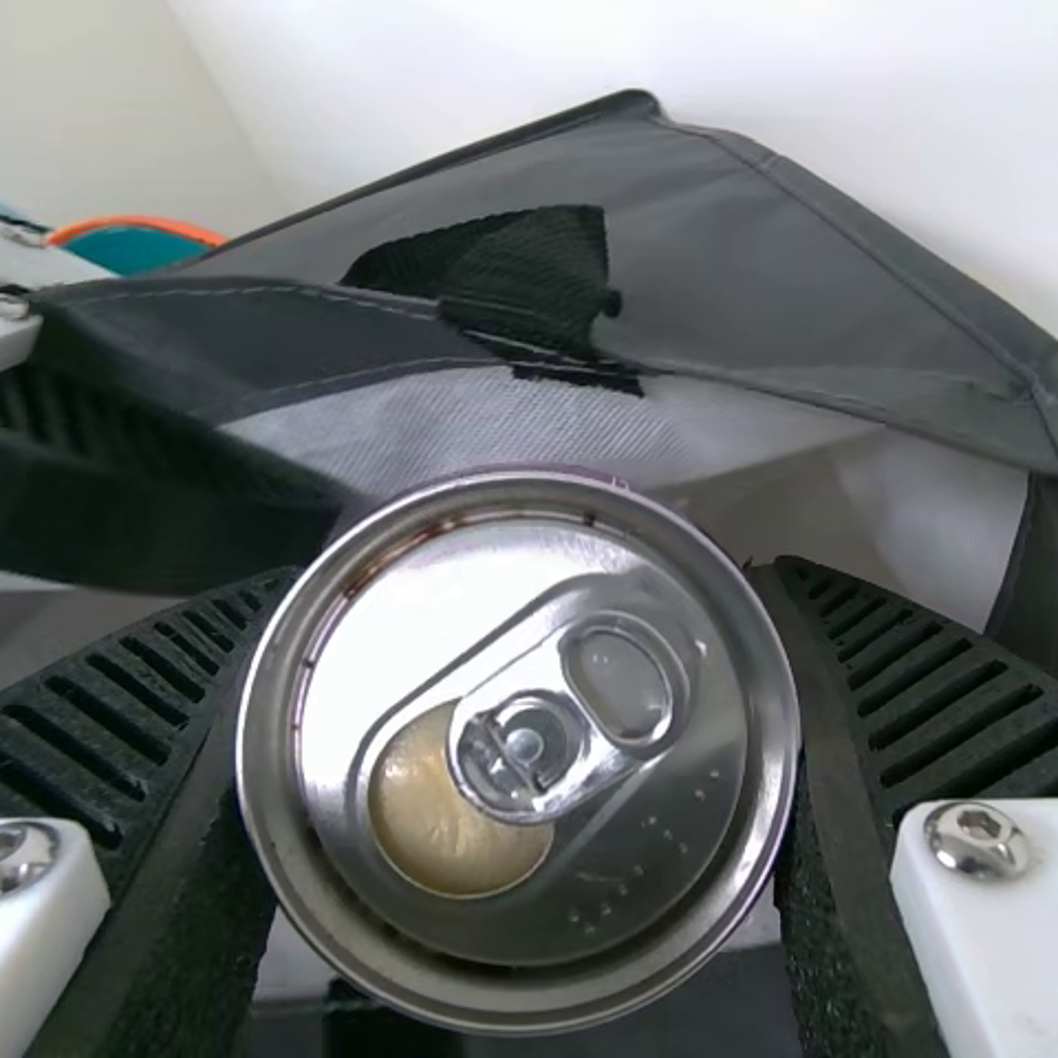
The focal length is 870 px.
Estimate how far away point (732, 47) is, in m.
0.387
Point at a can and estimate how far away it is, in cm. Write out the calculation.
Pixel: (519, 737)
Edges: (239, 751), (796, 751)
Apparent size = 796 - 239 = 557 px
Physical size ≈ 5.3 cm
Distance = focal length × physical size / apparent size = 870 × 5.3 / 557 = 8.3 cm
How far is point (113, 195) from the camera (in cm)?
70.8
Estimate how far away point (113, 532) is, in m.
0.147
